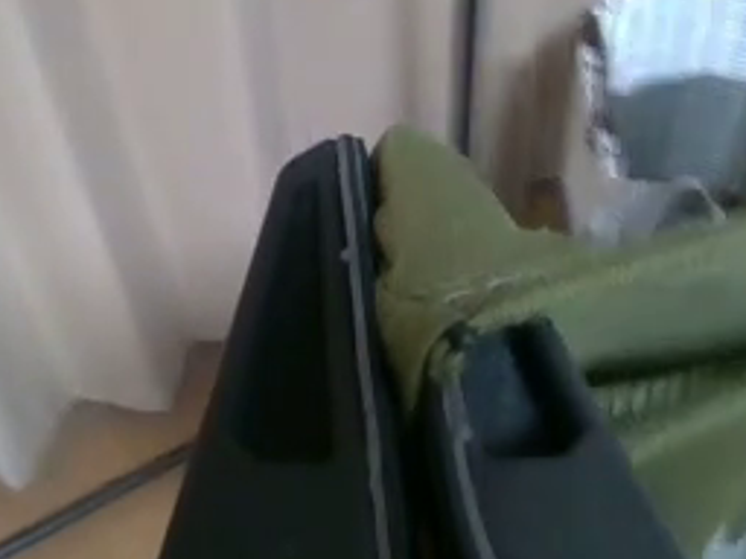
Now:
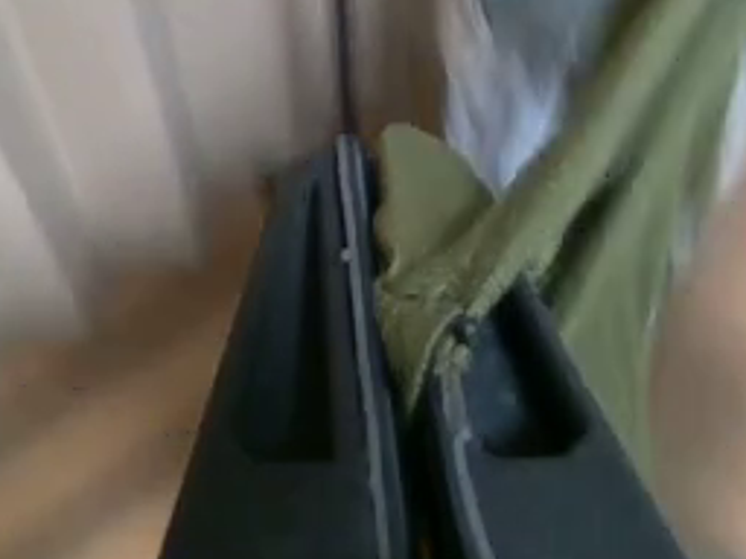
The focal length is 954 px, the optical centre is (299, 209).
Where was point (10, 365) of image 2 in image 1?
[86, 445]
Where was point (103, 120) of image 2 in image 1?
[207, 211]
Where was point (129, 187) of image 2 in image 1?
[225, 279]
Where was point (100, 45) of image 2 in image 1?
[212, 137]
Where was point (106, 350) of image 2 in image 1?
[183, 442]
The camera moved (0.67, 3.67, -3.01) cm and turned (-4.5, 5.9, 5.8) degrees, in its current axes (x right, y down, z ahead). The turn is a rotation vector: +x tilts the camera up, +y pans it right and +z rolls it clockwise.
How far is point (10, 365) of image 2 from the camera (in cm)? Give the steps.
Match in image 1: (86, 445)
Lens distortion: small
Without the rotation = (86, 445) rotated by (4.5, -5.9, -5.8) degrees = (7, 398)
Shift in y = 398 - 365 = 33 px
Pixels from centre = 398 - 209 = 189 px
Depth = (focal length * move down - pixels from centre * move ahead) / shift = (954 * 3.67 - 189 * (-3.01)) / 33 = (3501.18 - (-568.89)) / 33 = 4070.07 / 33 = 123.3 cm
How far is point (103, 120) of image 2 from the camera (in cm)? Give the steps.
Match in image 1: (207, 211)
Lens distortion: small
Without the rotation = (207, 211) rotated by (4.5, -5.9, -5.8) degrees = (103, 150)
Shift in y = 150 - 120 = 30 px
Pixels from centre = 150 - 209 = -59 px
Depth = (focal length * move down - pixels from centre * move ahead) / shift = (954 * 3.67 - (-59) * (-3.01)) / 30 = (3501.18 - 177.59) / 30 = 3323.59 / 30 = 110.8 cm
